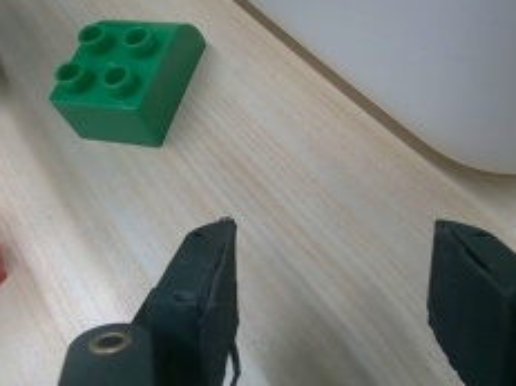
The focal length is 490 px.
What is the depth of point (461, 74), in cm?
10.1
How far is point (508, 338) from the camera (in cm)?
6.8
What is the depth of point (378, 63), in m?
0.123
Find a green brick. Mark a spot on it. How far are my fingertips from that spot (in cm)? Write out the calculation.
Where the fingertips would meet: pixel (329, 262), depth ≈ 11.2 cm
Green brick: pixel (123, 79), depth ≈ 15.0 cm
Ahead = object depth − fingertip depth = 15.0 − 11.2 = 3.8 cm
Right of the fingertips ≈ -6.1 cm
Down from the fingertips ≈ -5.4 cm
Straight-line distance = √(ahead² + right² + down²) = √(3.8² + (-6.1)² + (-5.4)²) = 9.0 cm
